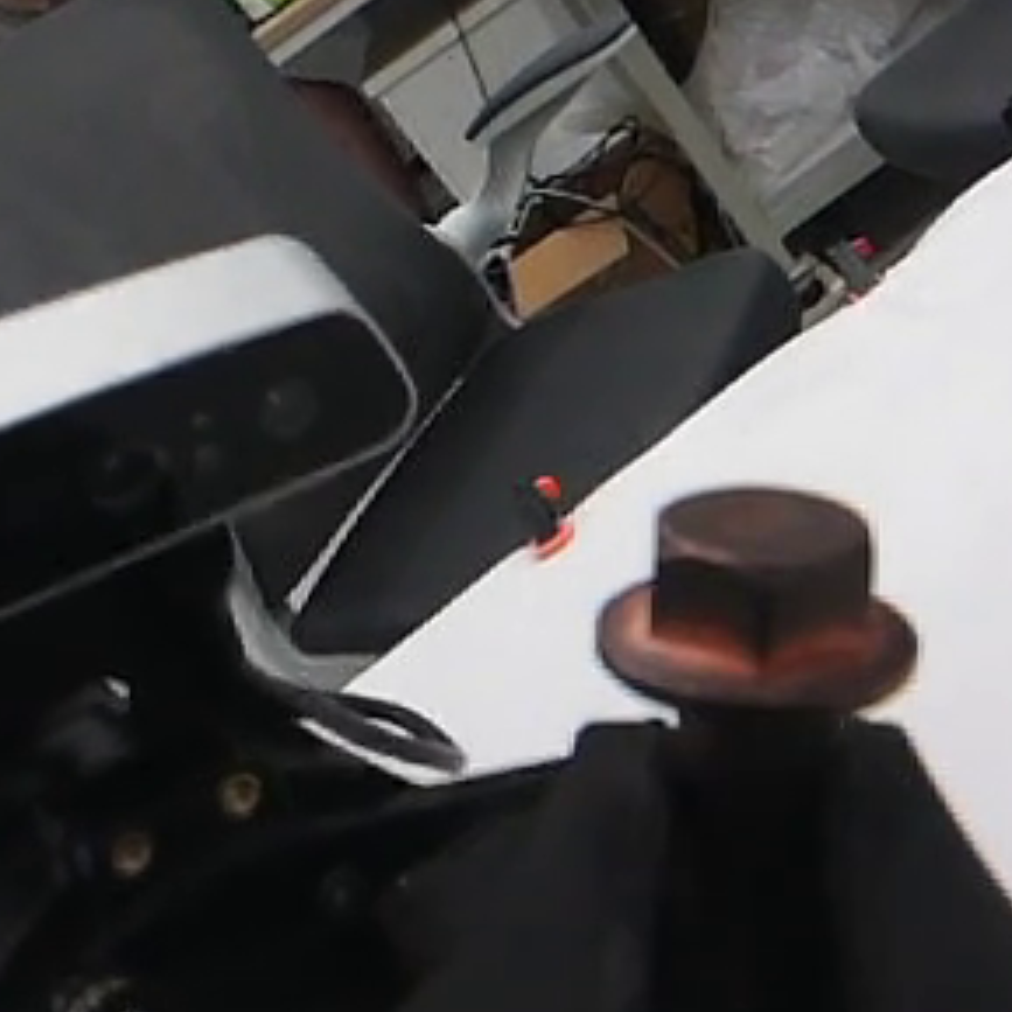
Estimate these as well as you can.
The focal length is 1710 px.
the copper-coloured bolt at 754,618, width
In centimeters, please. Number only.
1.6
Can you tell how far the copper-coloured bolt at 754,618 is from the camera, in centimeters? Number only.
9.8
